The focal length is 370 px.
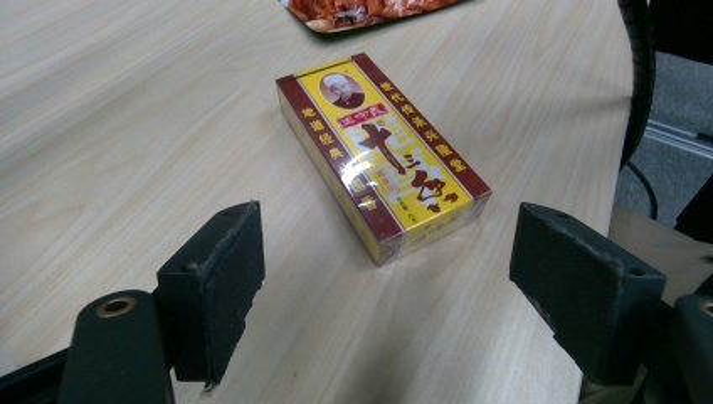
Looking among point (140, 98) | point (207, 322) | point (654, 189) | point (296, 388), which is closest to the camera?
point (207, 322)

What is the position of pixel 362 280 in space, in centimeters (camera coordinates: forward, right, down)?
(16.3, 0.3, 3.5)

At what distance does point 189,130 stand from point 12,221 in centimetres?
9.4

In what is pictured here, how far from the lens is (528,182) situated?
0.197 meters

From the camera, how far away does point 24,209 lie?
0.181 meters

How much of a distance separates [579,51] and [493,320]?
0.227 meters

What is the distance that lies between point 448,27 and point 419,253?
0.201m

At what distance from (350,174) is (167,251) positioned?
0.304 ft

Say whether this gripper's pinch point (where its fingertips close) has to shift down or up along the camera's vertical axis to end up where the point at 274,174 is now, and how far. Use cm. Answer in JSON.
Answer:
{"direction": "up", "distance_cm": 2.3}

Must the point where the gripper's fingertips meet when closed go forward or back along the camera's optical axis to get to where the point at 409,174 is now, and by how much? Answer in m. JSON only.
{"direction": "forward", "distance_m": 0.053}

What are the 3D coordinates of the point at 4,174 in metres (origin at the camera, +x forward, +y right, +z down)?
(0.193, -0.188, -0.015)

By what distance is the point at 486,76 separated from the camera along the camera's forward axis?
0.249 m

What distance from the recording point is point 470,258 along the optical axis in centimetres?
17.0

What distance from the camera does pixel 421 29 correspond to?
281 mm

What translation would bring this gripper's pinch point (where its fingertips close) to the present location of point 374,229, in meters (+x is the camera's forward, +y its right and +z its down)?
(0.036, -0.002, 0.004)

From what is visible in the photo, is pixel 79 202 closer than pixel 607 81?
Yes

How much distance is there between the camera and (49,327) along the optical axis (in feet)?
0.487

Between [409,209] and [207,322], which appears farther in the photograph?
[409,209]

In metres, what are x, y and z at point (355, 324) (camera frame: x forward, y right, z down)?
(0.152, 0.000, 0.051)

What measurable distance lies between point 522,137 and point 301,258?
0.485 feet

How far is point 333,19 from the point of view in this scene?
0.272 m

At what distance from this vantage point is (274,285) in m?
0.161

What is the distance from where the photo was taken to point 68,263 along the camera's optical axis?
164 mm

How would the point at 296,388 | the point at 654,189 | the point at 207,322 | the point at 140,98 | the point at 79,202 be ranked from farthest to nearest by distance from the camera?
the point at 654,189, the point at 140,98, the point at 79,202, the point at 296,388, the point at 207,322

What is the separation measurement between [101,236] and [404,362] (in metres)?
0.151

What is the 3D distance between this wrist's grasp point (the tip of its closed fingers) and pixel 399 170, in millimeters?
59

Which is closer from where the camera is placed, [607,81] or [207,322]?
[207,322]
